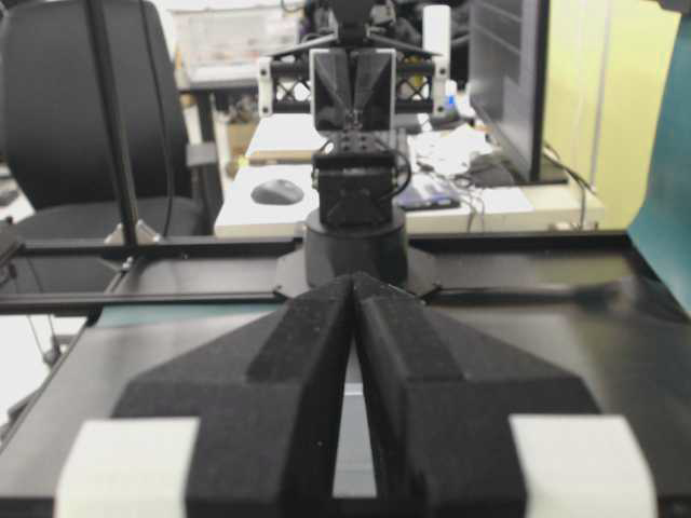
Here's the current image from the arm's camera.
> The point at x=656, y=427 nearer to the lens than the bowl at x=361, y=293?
bowl not visible
> What's the depth of the point at x=108, y=301 in this frame? In cm, please. Just the number.
70.5
> Kindly provide the distance between the point at x=22, y=175 and the black office chair at x=76, y=120. In cm, please. Just the number.
17.7
